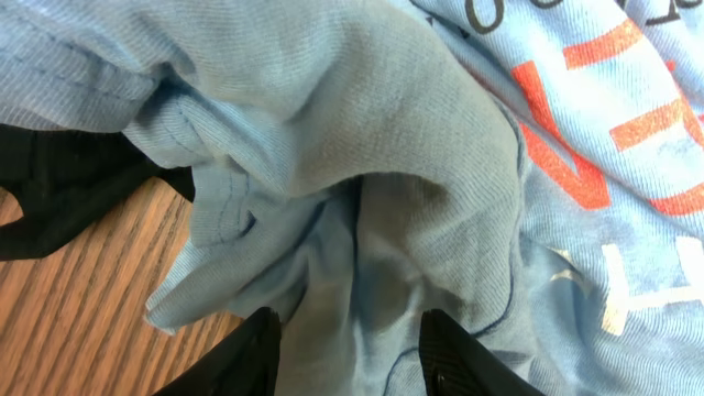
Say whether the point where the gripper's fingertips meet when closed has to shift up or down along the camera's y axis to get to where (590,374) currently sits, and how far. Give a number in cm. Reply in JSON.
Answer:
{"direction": "down", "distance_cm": 2.8}

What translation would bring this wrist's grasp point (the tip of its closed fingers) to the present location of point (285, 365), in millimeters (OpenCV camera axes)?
(-19, 16, 11)

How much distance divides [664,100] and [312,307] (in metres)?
0.113

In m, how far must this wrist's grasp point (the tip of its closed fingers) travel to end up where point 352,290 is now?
0.014

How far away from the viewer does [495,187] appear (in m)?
0.070

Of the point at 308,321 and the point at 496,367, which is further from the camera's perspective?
the point at 308,321

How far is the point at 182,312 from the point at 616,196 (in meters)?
0.134

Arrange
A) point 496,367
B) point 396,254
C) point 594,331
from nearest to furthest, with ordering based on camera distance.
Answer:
point 496,367 < point 396,254 < point 594,331

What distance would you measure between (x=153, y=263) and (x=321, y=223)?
0.217ft

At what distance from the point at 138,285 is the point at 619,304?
157 mm

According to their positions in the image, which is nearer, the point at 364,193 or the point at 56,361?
the point at 364,193

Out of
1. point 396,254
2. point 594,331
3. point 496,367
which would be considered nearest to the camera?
point 496,367

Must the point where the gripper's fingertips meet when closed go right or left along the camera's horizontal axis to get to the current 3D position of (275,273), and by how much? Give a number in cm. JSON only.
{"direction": "left", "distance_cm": 2.2}

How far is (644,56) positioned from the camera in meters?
0.093

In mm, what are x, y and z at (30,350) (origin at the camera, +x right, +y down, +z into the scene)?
(-113, 55, 126)

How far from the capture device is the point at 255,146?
7.9 centimetres

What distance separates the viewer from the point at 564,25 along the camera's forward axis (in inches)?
3.70

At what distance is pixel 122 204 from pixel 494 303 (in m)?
0.121

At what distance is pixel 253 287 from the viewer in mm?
106

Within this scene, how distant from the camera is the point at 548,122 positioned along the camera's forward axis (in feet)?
0.336

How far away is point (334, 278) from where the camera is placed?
0.104 meters

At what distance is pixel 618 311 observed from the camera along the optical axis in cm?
10.6

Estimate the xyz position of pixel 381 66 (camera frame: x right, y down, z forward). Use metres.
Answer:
(0.006, -0.022, 0.061)

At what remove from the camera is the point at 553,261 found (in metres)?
0.115

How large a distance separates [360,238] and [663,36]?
10.3cm

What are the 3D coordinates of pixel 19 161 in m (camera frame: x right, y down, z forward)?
(-0.085, -0.009, 0.091)
